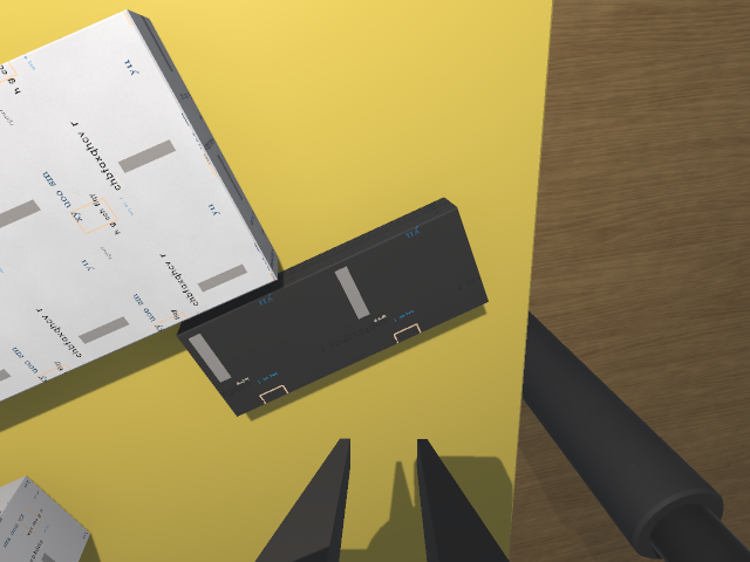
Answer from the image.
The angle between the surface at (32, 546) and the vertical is 0°.
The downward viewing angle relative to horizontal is 64°.
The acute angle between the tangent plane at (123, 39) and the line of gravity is 90°.
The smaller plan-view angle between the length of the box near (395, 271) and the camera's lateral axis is 22°.
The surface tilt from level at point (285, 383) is 0°.
